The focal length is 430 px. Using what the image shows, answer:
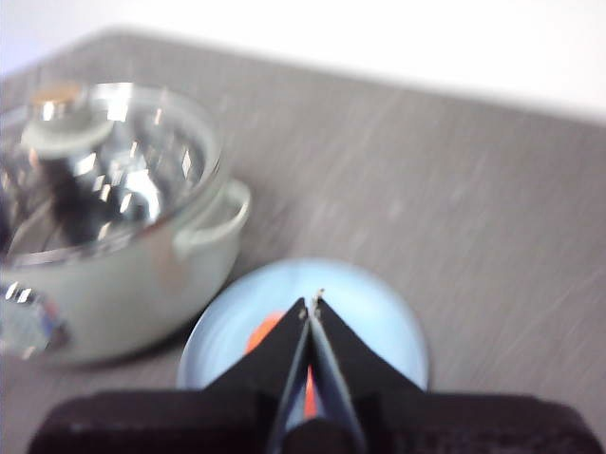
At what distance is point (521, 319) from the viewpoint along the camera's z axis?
0.403 m

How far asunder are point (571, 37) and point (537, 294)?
1.420 feet

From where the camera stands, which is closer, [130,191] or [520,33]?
[130,191]

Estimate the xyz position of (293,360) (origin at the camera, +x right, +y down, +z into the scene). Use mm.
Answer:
(-2, 28, 91)

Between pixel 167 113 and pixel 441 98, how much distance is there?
0.485 metres

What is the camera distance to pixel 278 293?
16.72 inches

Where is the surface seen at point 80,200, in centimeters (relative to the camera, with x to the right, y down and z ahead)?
(-22.6, -2.7, 44.1)

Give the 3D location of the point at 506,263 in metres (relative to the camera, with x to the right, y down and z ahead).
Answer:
(0.217, 0.039, 0.454)

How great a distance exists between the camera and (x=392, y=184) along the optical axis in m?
0.562

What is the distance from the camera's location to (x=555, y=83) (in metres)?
0.673

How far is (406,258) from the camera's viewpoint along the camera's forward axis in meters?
0.465

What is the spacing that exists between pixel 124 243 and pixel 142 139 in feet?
0.608

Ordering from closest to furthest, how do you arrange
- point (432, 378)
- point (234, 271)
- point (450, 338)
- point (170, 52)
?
point (432, 378) → point (450, 338) → point (234, 271) → point (170, 52)

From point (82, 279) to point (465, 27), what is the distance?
66.0 cm

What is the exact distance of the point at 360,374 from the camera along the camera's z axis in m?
0.084

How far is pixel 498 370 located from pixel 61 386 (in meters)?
0.374

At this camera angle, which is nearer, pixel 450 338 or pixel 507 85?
pixel 450 338

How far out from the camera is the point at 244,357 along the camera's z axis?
0.300 feet

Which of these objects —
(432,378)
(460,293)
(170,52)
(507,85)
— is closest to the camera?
(432,378)

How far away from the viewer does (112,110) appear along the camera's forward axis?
43.5 cm

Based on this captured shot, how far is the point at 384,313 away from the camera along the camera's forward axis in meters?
0.398

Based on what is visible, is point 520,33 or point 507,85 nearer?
point 520,33

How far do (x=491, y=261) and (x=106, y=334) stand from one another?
0.377 m
